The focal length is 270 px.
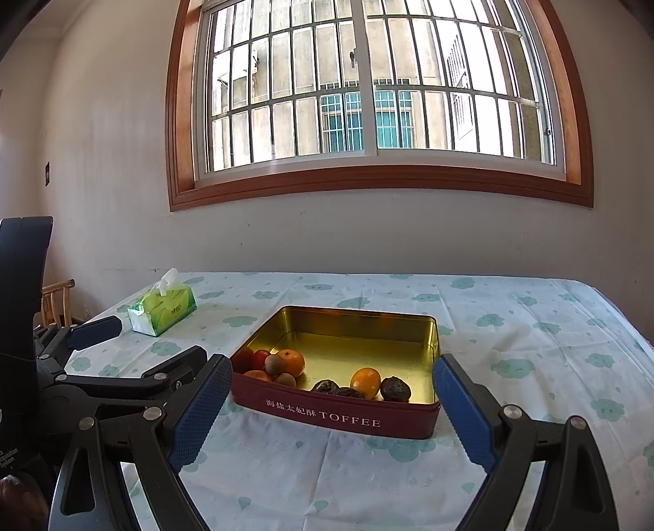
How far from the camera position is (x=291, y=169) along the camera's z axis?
873 millimetres

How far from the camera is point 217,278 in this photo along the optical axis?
744 mm

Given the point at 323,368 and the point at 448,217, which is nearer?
the point at 323,368

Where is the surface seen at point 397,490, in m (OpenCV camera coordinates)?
(0.059, 0.189, 0.159)

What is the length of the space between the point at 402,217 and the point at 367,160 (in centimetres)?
22.6

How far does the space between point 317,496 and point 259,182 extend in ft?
2.71

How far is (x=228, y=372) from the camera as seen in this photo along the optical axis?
106mm

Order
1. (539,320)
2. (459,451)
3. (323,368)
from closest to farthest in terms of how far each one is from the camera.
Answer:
(459,451) < (323,368) < (539,320)

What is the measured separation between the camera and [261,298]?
23.20 inches

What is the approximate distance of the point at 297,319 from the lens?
1.397ft

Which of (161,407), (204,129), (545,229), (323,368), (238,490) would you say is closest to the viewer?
(161,407)

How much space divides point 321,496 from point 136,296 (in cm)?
74.9

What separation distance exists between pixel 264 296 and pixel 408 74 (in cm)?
94.3

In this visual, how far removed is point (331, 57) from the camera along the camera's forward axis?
83.9cm

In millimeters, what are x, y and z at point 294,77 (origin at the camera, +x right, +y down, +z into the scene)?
(-136, -778, 899)

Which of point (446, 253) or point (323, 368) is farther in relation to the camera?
point (446, 253)

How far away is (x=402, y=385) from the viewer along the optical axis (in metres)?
0.27

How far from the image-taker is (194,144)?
94.8 cm

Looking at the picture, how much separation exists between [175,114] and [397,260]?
39.65 inches

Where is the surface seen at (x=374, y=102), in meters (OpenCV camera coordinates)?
(0.152, -0.542, 0.752)

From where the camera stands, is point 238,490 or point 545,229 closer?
point 238,490

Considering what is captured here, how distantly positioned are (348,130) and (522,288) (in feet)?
2.60

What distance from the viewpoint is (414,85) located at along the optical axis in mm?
803
